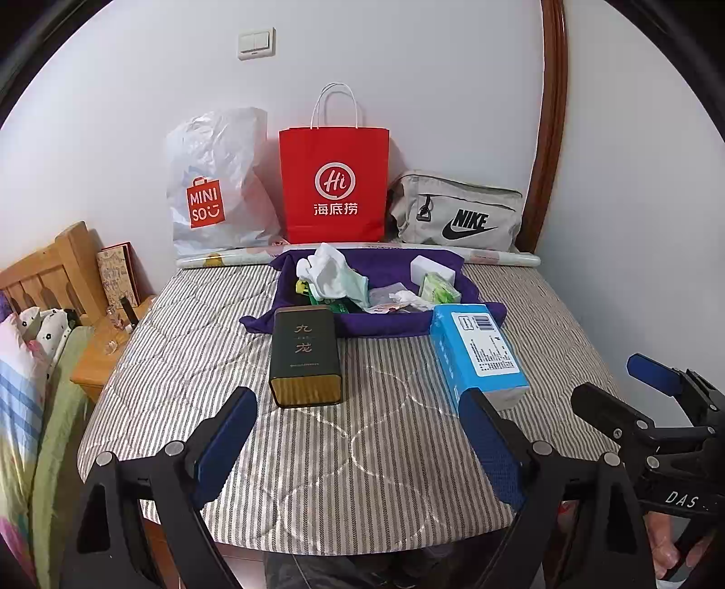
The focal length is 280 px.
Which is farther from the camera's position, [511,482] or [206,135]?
[206,135]

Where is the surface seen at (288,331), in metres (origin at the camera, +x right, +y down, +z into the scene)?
(-0.085, 0.020, 0.334)

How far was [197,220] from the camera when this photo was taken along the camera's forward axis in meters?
0.492

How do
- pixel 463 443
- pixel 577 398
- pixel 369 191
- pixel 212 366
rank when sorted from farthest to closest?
1. pixel 369 191
2. pixel 212 366
3. pixel 463 443
4. pixel 577 398

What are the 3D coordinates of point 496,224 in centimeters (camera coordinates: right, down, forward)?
(33.5, -21.9, 59.3)

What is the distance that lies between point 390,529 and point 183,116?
893 mm

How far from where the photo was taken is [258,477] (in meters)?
0.251

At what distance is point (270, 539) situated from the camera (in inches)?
7.84

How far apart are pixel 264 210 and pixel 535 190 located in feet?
2.532

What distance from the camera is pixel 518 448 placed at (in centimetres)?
6.9

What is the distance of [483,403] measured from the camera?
9.7 centimetres

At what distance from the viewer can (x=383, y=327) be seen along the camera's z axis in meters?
0.406

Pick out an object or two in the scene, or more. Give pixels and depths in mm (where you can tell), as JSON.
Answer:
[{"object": "paper roll", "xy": [498, 258], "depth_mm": 604}, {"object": "red paper bag", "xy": [333, 181], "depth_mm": 541}, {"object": "blue tissue pack", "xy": [480, 349], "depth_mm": 328}, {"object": "dark green tin", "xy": [304, 354], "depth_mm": 307}, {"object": "green packet", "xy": [437, 287], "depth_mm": 443}, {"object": "wooden headboard", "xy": [49, 271]}]

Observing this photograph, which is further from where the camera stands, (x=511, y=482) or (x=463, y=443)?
(x=463, y=443)

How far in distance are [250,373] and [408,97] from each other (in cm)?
68.8

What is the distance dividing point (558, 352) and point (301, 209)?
0.600 m

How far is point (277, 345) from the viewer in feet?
1.041

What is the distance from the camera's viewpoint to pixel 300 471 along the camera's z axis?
0.262 meters
